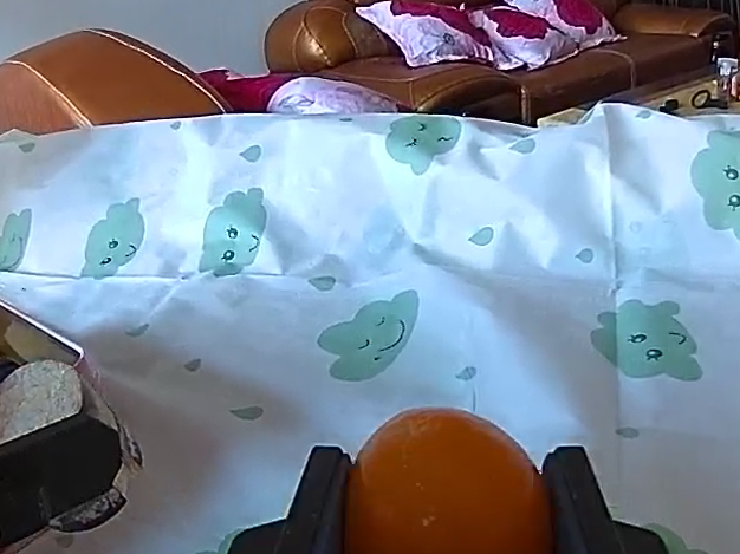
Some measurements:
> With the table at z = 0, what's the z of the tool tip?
0.077 m
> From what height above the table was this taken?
0.169 m
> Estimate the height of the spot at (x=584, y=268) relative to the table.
0.000 m
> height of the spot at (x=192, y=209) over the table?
0.022 m
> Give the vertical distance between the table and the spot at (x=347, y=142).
0.052 m
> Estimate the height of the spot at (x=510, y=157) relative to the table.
0.047 m
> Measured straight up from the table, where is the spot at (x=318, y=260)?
0.000 m
